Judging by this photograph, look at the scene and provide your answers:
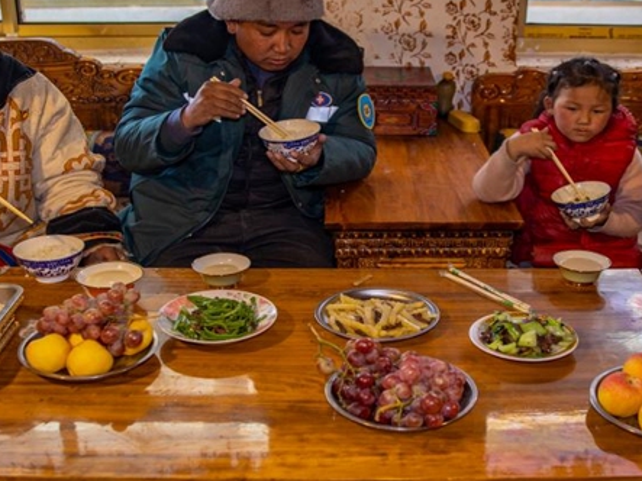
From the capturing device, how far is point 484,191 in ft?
8.70

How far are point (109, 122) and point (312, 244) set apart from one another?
4.56 ft

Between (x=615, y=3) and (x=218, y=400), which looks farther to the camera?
(x=615, y=3)

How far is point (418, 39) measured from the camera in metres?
3.70

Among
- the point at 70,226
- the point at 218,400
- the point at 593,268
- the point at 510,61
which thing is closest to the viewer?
the point at 218,400

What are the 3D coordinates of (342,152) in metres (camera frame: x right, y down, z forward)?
(0.06, -0.26, 2.63)

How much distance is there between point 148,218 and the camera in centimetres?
274

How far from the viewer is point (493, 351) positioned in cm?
174

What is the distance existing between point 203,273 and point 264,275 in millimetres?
159

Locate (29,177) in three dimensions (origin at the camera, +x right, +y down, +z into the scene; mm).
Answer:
(-818, -178, 2590)

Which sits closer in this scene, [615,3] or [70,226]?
[70,226]

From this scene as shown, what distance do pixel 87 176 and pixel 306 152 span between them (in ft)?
2.18

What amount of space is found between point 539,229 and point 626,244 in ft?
0.86

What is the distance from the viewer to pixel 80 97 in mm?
3650

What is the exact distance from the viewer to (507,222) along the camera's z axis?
99.8 inches

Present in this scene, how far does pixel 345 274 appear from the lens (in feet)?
6.93

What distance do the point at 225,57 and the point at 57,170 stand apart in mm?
583

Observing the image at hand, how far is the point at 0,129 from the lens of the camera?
250cm

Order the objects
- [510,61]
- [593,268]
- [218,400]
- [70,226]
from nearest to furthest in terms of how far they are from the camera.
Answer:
[218,400], [593,268], [70,226], [510,61]

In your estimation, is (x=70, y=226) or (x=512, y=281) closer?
(x=512, y=281)

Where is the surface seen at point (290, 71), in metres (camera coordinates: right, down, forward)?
(-0.09, -0.51, 2.71)

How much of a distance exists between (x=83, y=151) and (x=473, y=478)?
1.66m

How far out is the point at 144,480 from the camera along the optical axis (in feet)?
4.65
